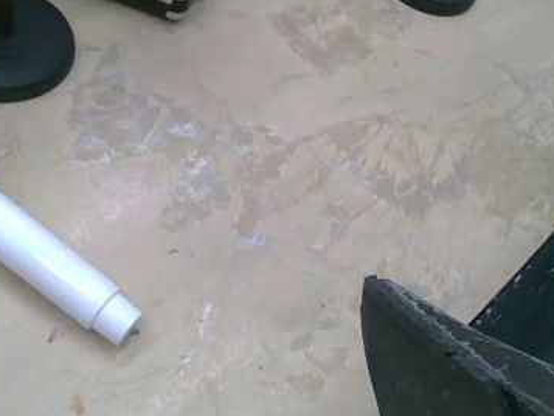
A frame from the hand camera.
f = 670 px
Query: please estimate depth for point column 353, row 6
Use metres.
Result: 0.64 m
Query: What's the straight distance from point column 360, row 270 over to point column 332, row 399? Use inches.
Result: 4 in
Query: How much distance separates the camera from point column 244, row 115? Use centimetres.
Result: 53 cm
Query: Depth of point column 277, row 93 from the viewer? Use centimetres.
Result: 55 cm
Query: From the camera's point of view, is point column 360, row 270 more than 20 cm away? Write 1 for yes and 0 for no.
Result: 1
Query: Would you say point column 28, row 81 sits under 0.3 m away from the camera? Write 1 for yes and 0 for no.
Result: 0
